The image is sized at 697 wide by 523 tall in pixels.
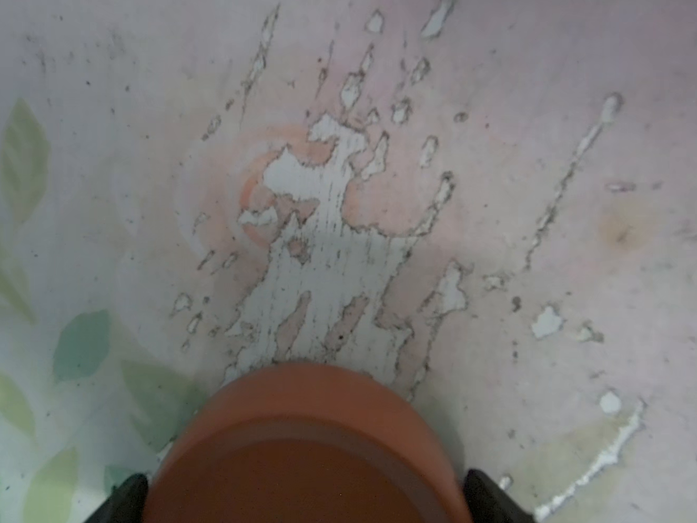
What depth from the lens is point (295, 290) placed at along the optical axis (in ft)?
0.32

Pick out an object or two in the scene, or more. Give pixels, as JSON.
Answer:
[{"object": "reddish-brown lid", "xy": [302, 484]}]

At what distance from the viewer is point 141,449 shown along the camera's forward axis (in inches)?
3.85

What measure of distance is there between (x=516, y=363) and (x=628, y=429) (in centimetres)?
3.2

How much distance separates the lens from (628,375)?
0.10m

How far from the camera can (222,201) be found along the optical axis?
0.09 meters

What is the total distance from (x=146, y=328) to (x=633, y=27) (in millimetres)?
140

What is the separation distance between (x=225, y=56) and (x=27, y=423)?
0.387ft

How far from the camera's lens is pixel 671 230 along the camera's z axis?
0.10 metres

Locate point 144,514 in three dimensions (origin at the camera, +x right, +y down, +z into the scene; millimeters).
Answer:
(-46, 53, 72)

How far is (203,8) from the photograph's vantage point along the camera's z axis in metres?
0.09

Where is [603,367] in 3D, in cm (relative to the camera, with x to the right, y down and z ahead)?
(6.4, 2.6, 9.8)

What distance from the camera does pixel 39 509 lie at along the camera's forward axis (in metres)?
0.10

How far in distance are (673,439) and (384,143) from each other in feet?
0.33

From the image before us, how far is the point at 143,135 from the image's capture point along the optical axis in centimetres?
9.1
